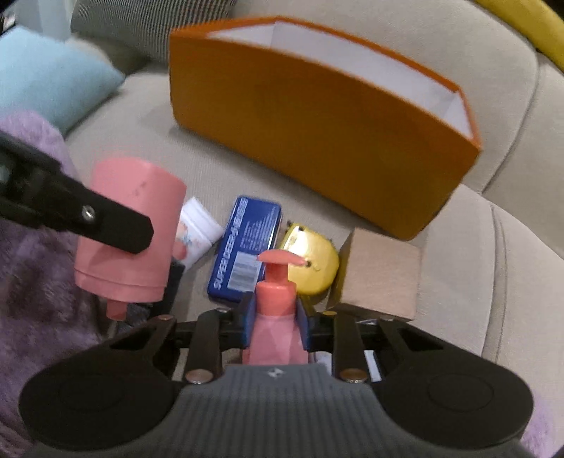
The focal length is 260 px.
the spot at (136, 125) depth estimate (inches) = 11.2
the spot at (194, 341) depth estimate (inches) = 2.9
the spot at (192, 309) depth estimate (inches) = 7.4
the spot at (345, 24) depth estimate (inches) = 11.3
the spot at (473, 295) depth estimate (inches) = 8.6
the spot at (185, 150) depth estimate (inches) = 10.5
